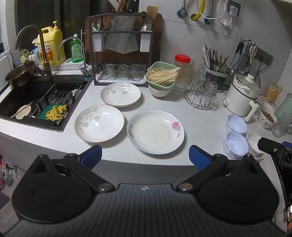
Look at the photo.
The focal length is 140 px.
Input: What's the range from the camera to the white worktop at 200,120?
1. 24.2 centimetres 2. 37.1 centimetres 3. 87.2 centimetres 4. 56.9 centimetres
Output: 4
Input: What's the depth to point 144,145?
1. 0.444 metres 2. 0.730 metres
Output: 1
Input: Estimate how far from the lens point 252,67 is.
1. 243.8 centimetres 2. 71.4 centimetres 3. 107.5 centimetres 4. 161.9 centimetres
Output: 2
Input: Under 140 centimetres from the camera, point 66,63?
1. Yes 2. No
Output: 1
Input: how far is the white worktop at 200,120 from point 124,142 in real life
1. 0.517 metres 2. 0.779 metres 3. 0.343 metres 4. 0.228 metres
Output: 3
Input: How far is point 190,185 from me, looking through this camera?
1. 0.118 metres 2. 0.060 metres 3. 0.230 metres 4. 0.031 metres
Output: 2
